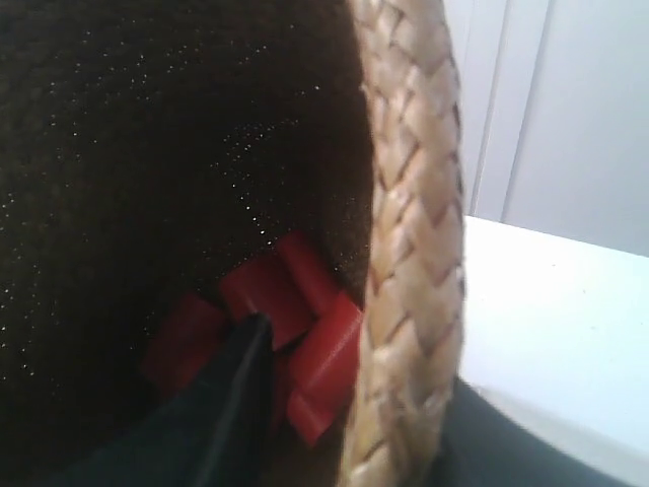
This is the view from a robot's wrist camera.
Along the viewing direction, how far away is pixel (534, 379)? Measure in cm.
It's 41.0 cm away.
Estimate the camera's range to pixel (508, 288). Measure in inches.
Its depth is about 19.9 in.
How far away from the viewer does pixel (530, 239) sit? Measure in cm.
57.4 cm from the camera.
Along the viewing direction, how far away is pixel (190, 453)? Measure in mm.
About 63 mm from the camera.
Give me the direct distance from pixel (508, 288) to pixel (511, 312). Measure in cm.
Best guess: 3.6 cm.
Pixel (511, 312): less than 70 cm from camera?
Yes
